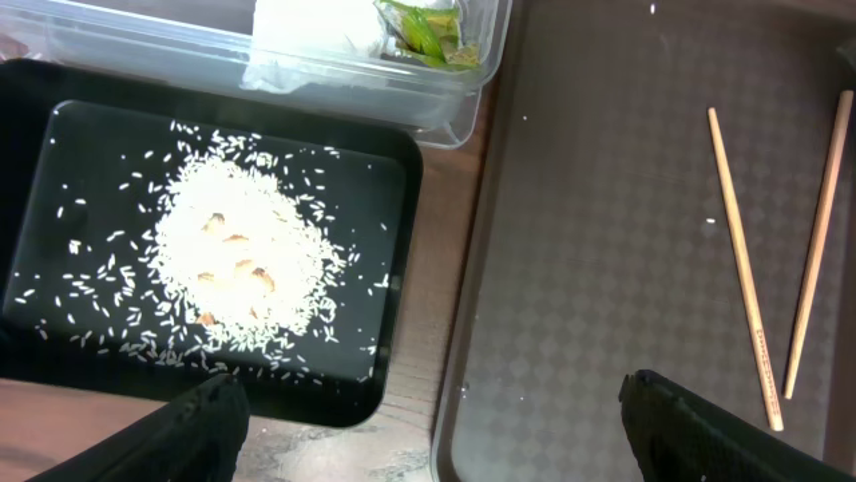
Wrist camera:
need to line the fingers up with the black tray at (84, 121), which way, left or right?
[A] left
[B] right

A

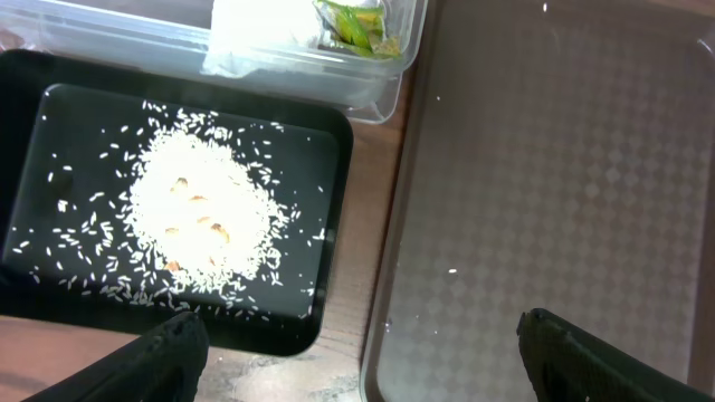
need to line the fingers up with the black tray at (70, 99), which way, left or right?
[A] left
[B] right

A

